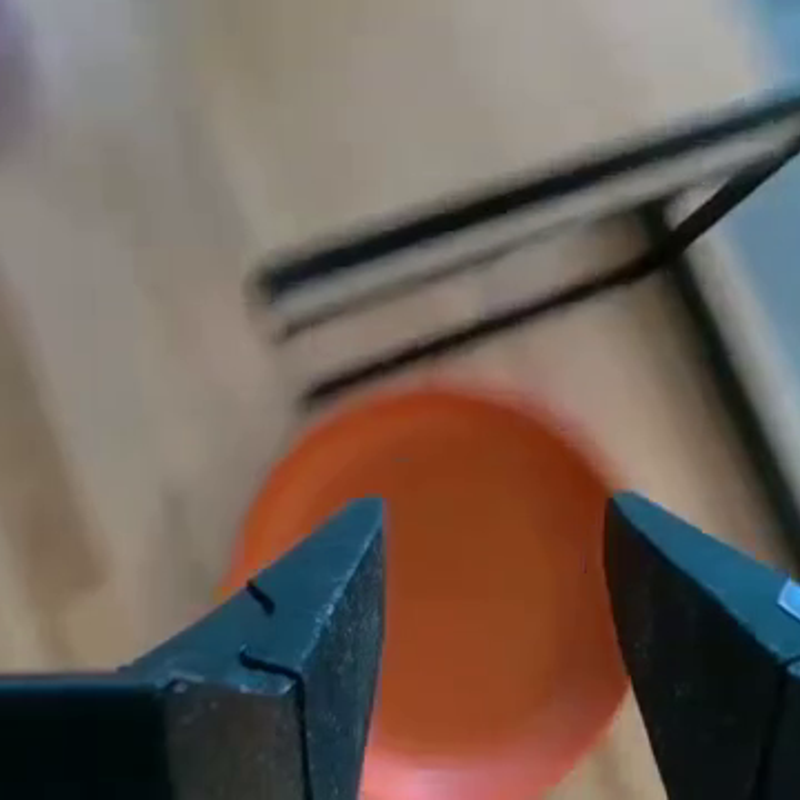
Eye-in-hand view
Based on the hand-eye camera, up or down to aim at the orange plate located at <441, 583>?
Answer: down
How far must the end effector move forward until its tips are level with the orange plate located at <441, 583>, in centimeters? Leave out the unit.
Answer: 20.9
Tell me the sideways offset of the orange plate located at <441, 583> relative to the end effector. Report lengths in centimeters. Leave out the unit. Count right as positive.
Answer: -0.6
